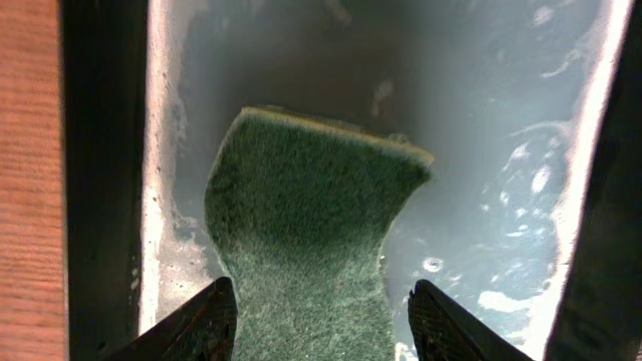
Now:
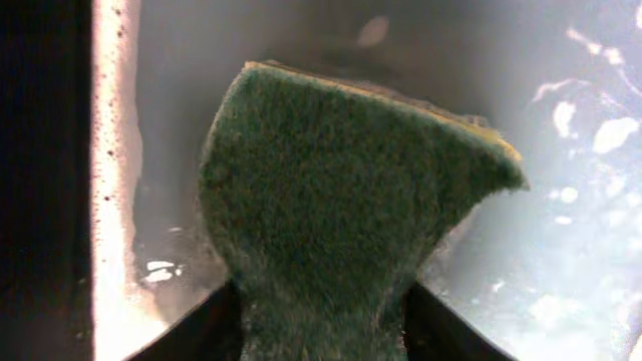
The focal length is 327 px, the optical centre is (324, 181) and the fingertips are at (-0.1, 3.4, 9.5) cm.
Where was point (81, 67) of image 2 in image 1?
[137, 110]
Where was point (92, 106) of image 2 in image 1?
[145, 136]
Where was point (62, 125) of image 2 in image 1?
[123, 149]
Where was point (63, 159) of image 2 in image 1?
[123, 173]
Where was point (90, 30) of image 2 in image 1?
[145, 86]
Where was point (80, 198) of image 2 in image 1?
[134, 199]
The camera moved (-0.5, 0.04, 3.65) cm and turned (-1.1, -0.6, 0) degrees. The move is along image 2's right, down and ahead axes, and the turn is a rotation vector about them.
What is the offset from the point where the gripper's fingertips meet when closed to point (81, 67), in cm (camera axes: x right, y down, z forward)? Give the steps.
In image 1: (137, 110)
Lens distortion: small
With the camera's turn undone = (137, 110) rotated by (1.1, 0.6, 0) degrees = (141, 104)
Disparity in x = 141 − 81 = 60 px
Pixels from centre = 141 − 324 = -183 px
Depth = (focal length × move right − pixels from centre × move ahead) ÷ disparity = (327 × (-0.5) − (-183) × 3.65) ÷ 60 = (-163.5 − (-667.95)) ÷ 60 = 504.45 ÷ 60 = 8.4 cm
Right of the camera = (x − centre x) × depth ÷ focal length = (81 − 324) × 8.4 ÷ 327 = -6.2 cm
Down from the camera = (y − centre y) × depth ÷ focal length = (67 − 181) × 8.4 ÷ 327 = -2.9 cm
From the fingertips = (right, down, depth) − fingertips = (-6.2, -2.9, 8.4) − (-0.1, 3.4, 9.5) = (-6.1, -6.3, -1.1) cm
If I closed now, would that point be between the fingertips? no
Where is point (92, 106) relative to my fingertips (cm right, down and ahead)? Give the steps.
In image 1: (145, 136)
Lens distortion: small
With the camera's turn undone = (145, 136) rotated by (1.1, 0.6, 0) degrees = (149, 130)
Disparity in x = 149 − 92 = 57 px
Pixels from centre = 149 − 324 = -175 px
Depth = (focal length × move right − pixels from centre × move ahead) ÷ disparity = (327 × (-0.5) − (-175) × 3.65) ÷ 57 = (-163.5 − (-638.75)) ÷ 57 = 475.25 ÷ 57 = 8.3 cm
Right of the camera = (x − centre x) × depth ÷ focal length = (92 − 324) × 8.3 ÷ 327 = -5.9 cm
Down from the camera = (y − centre y) × depth ÷ focal length = (106 − 181) × 8.3 ÷ 327 = -1.9 cm
From the fingertips = (right, down, depth) − fingertips = (-5.9, -1.9, 8.3) − (-0.1, 3.4, 9.5) = (-5.8, -5.3, -1.2) cm
If I closed now, would that point be between the fingertips? no
